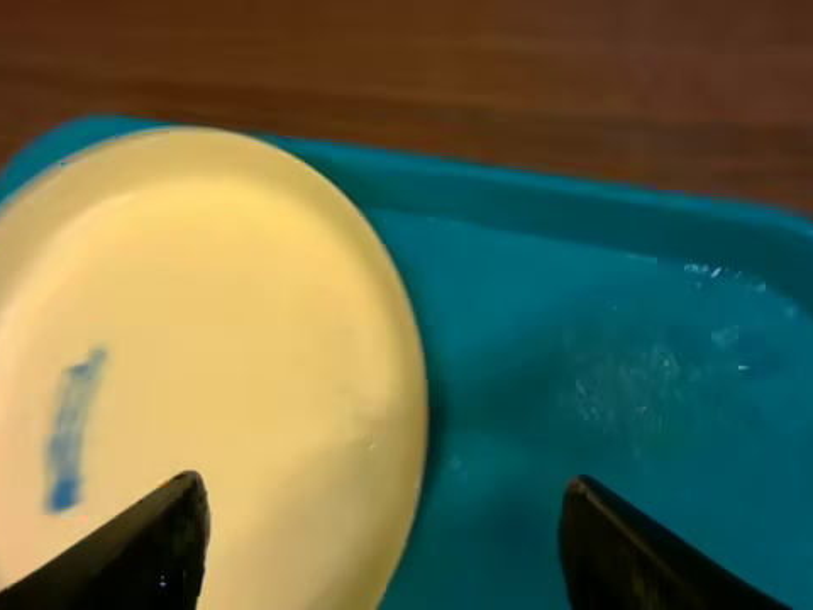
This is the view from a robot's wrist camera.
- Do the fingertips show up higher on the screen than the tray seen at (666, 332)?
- No.
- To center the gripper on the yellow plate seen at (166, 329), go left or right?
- Left.
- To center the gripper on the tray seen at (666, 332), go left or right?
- Right.
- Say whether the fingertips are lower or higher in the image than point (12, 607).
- Higher.
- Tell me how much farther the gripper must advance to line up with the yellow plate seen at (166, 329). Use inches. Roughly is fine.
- Approx. 4 in.
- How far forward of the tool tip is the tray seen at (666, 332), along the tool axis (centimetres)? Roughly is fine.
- Approx. 6 cm.
